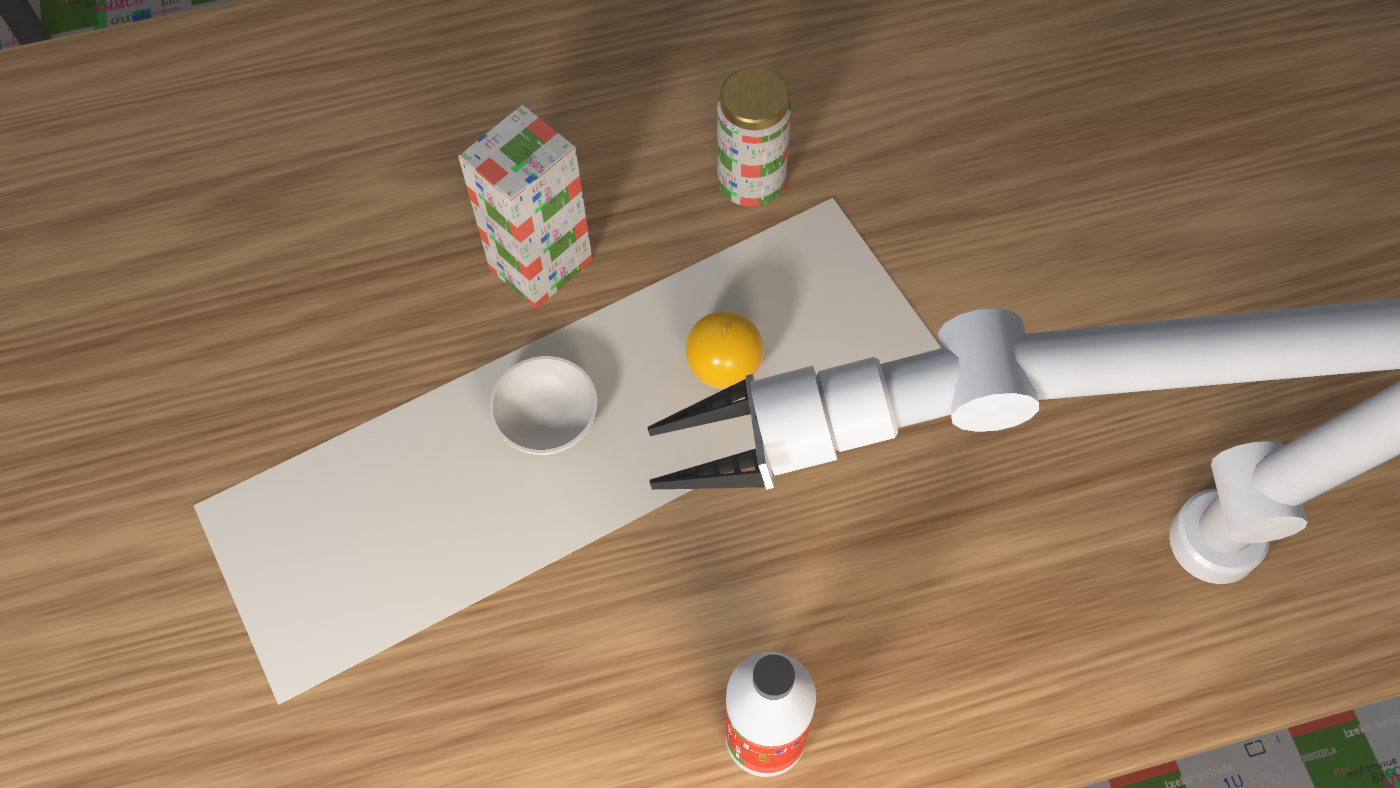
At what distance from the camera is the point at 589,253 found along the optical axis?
1368mm

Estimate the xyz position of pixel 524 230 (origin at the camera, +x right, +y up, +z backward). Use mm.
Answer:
(-155, 144, -1243)

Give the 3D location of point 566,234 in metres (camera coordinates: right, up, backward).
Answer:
(-0.124, 0.148, -1.307)

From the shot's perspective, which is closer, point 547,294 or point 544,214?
point 544,214

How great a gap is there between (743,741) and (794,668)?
3.07 inches

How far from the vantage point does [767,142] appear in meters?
1.311

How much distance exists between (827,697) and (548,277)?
46.8 centimetres

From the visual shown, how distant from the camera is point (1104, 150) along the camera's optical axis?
1435 mm

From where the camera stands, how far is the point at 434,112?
1466mm

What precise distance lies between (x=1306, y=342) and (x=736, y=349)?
0.505 meters

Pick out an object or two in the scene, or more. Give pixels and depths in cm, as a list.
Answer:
- jar [753,136]: 130.1 cm
- box [528,205]: 122.0 cm

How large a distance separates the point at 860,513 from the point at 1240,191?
52.6 cm

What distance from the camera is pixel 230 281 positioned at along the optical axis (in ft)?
4.519

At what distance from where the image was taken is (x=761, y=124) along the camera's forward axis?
1.289 m

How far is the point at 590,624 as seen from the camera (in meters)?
1.219

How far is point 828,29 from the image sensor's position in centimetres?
151.0

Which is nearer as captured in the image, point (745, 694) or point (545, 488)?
point (745, 694)
